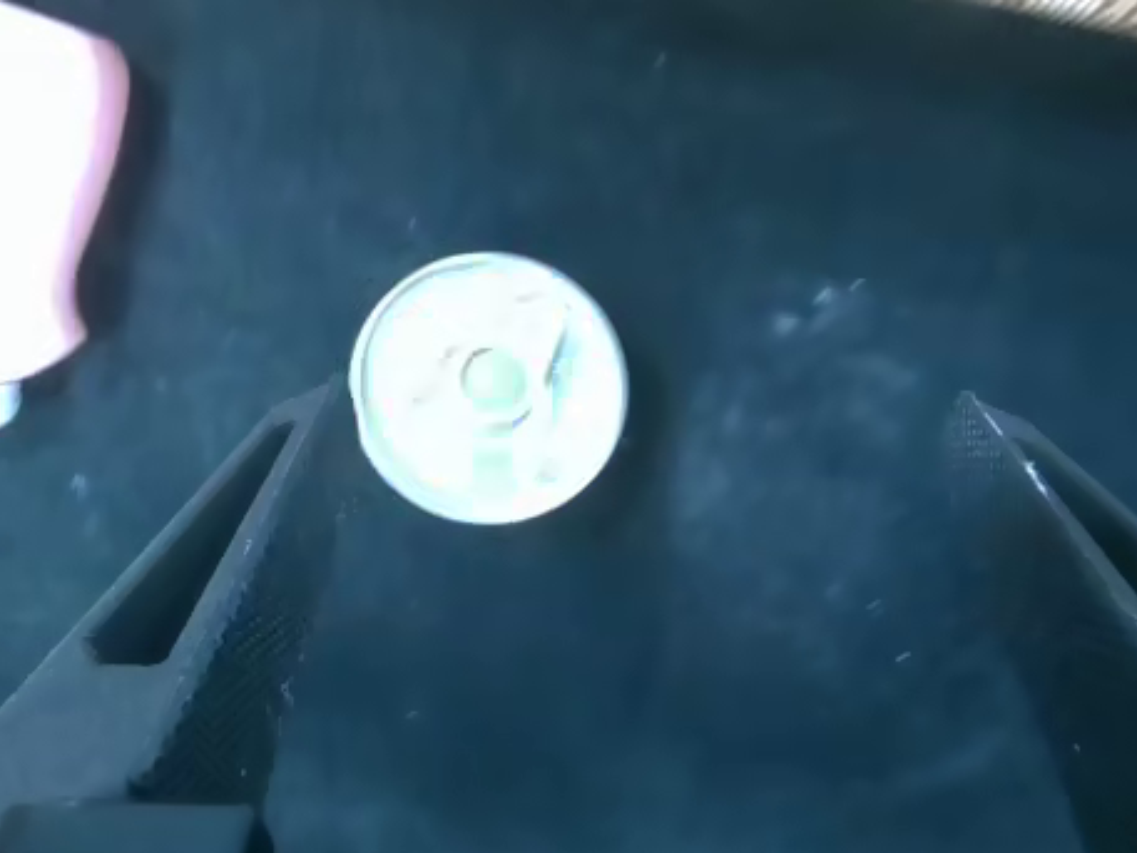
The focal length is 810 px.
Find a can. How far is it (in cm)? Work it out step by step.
Position in the image: (488, 386)
Endpoints: (463, 254), (516, 520)
Span in the image = √((516 − 463)² + (520 − 254)²) = 271 px
Actual span ≈ 6.6 cm
Depth = focal length × actual span / span in the image = 810 × 6.6 / 271 = 19.7 cm
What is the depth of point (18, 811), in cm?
6.6
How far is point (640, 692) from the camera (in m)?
0.251
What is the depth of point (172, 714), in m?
0.074
